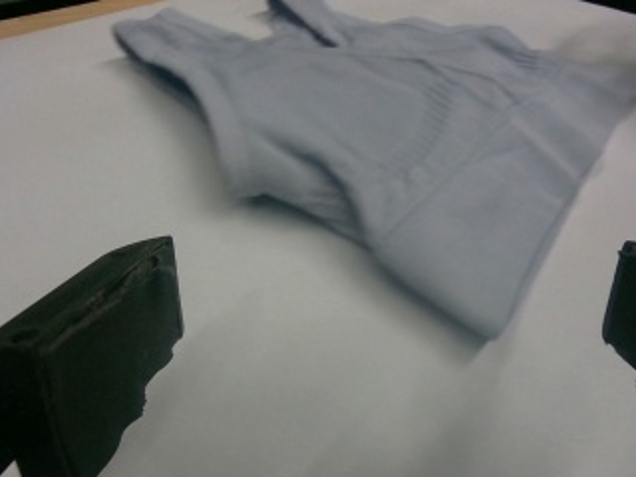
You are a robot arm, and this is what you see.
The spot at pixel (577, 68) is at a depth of 33 cm.
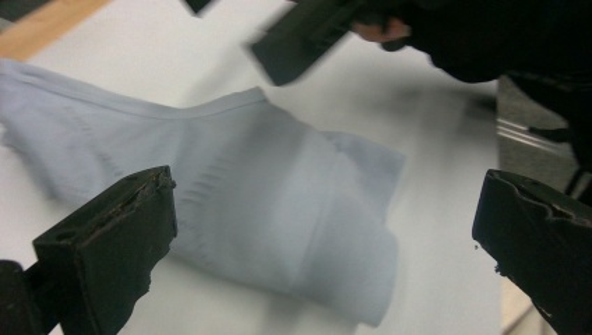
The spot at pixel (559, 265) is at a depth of 6 cm.
